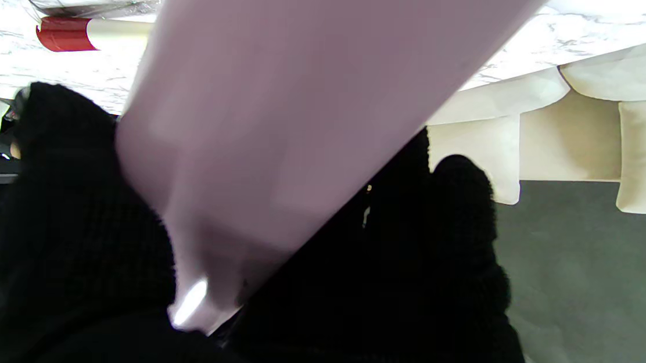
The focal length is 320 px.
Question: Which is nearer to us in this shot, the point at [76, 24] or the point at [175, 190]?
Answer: point at [175, 190]

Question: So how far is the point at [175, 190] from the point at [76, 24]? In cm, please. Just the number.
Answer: 35.1

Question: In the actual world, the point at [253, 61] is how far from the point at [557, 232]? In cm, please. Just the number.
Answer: 57.0

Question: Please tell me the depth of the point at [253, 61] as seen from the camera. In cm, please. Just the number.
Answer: 6.1

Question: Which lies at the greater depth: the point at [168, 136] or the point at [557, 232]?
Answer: point at [557, 232]

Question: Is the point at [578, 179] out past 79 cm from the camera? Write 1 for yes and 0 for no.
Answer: 0

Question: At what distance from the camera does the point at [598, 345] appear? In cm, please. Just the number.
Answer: 44.1

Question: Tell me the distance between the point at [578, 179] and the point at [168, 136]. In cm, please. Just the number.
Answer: 57.0

